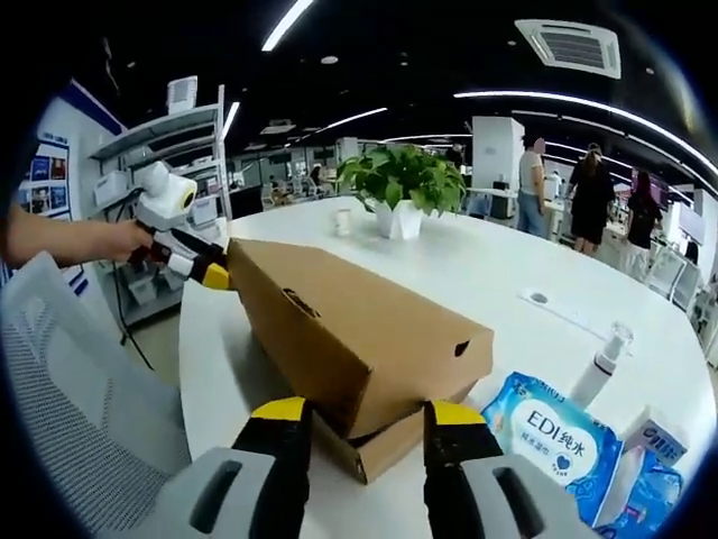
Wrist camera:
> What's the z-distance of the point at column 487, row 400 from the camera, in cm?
22.1 centimetres
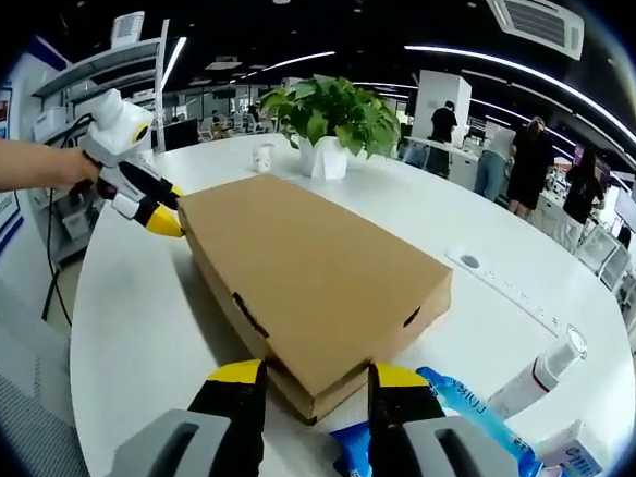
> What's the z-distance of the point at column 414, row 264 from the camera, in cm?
16.4 centimetres
